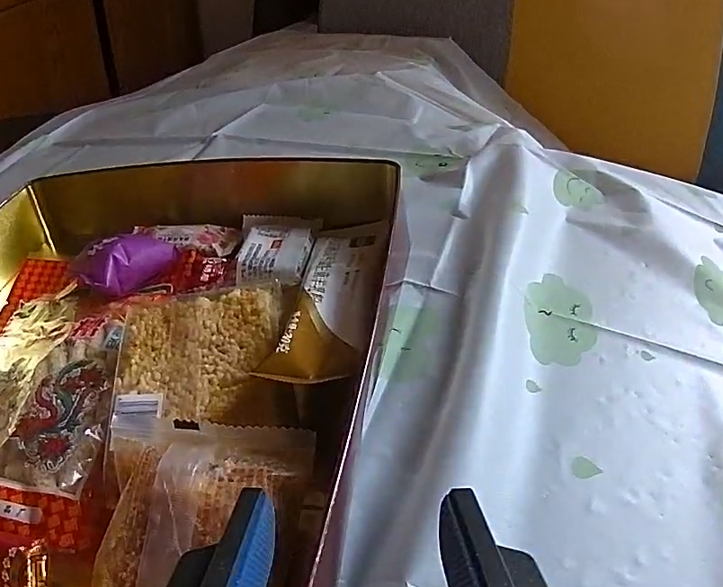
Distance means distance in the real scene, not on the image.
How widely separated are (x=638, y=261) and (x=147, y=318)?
0.29 metres

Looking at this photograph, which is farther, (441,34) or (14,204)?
(441,34)

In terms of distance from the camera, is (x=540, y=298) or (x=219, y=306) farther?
(x=540, y=298)

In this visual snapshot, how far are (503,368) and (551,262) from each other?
102 mm

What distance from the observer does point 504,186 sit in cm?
36.2

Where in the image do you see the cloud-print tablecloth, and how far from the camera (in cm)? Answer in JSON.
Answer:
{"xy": [683, 412], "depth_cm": 23.1}

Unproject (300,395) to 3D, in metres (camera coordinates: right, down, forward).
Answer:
(-0.022, 0.036, 0.194)

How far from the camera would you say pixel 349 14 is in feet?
3.16

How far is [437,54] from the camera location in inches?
31.24

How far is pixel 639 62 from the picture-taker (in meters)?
0.80

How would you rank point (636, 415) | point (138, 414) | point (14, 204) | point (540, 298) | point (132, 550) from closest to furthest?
point (132, 550), point (138, 414), point (636, 415), point (540, 298), point (14, 204)

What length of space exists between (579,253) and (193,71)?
0.65 m

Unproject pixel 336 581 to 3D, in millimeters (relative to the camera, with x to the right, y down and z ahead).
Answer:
(-8, 96, 168)

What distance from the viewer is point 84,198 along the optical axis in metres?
0.35

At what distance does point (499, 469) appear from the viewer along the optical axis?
0.679 ft

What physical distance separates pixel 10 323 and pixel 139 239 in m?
0.10

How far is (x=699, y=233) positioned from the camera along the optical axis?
0.36m

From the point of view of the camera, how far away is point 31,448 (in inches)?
7.79
